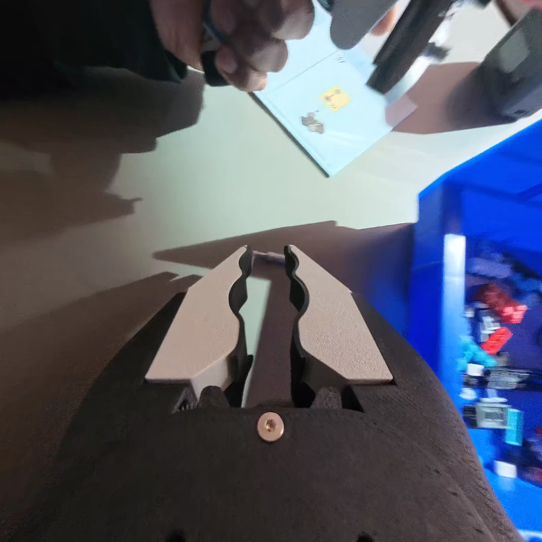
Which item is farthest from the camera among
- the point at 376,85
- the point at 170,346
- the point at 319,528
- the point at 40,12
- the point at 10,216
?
the point at 10,216

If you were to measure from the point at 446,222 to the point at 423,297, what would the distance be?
5.1 centimetres

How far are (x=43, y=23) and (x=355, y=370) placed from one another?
0.26 meters

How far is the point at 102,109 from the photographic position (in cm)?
18.8

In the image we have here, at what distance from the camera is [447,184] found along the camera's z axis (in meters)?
0.15

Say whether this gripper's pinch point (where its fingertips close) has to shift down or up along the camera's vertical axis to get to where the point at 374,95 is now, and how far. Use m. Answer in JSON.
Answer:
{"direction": "up", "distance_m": 0.159}

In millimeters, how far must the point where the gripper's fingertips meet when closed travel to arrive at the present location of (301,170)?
91

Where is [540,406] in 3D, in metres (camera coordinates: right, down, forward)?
(0.215, 0.108, 0.181)

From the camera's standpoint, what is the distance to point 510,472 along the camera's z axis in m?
0.16

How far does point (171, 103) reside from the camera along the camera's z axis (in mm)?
197

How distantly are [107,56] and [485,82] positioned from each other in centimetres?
35.6

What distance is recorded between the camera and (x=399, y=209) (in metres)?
0.20

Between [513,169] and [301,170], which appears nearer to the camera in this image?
[513,169]

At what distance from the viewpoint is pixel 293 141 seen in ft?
0.67

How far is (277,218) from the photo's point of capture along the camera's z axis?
7.43 inches

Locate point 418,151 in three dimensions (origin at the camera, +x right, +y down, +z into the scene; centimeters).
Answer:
(14.2, -11.5, 21.8)

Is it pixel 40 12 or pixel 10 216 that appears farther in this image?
pixel 10 216

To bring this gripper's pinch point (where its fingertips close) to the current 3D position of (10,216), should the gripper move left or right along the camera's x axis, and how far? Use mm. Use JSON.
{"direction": "left", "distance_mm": 186}

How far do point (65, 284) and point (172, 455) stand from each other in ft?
0.56

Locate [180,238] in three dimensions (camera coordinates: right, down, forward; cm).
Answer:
(-7.0, -2.5, 17.6)

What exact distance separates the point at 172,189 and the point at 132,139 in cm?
5.5

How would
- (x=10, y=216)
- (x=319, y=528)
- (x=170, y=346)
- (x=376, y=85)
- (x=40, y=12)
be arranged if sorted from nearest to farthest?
(x=319, y=528) < (x=170, y=346) < (x=376, y=85) < (x=40, y=12) < (x=10, y=216)

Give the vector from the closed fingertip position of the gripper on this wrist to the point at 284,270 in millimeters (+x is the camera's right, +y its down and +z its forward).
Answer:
(12, 14, 28)

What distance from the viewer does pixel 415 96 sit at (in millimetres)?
230

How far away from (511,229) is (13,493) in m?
0.39

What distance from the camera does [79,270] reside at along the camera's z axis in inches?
6.41

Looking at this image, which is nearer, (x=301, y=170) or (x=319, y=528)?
(x=319, y=528)
